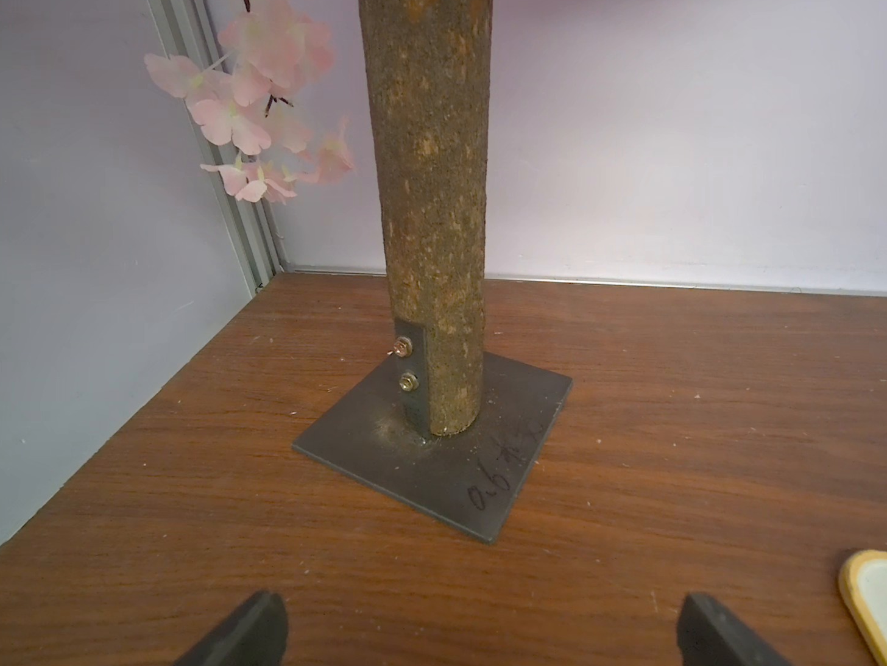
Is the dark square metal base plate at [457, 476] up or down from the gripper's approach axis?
down
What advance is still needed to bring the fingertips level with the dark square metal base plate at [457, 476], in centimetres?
12
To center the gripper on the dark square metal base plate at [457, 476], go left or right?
left
